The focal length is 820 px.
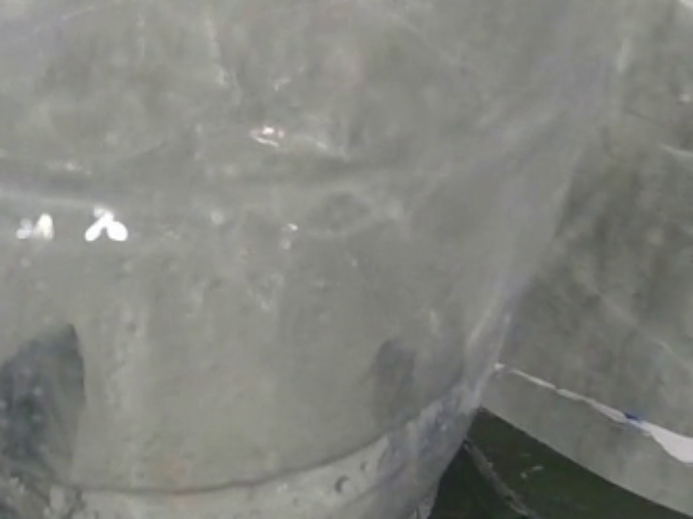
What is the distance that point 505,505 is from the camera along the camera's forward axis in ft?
0.265

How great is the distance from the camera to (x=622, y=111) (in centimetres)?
25.3

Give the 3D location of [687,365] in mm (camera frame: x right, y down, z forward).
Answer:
(93, 29, 233)

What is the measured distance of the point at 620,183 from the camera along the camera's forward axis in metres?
0.250

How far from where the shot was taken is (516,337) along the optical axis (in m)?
0.254

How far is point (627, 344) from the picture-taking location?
9.48 inches

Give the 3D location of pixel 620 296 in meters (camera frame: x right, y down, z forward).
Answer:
(0.078, 0.011, 0.244)

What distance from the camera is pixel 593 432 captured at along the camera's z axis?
240 millimetres

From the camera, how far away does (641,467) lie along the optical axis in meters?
0.233

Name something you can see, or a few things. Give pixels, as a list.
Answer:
- bottle [229, 277]

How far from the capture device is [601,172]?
0.253 m
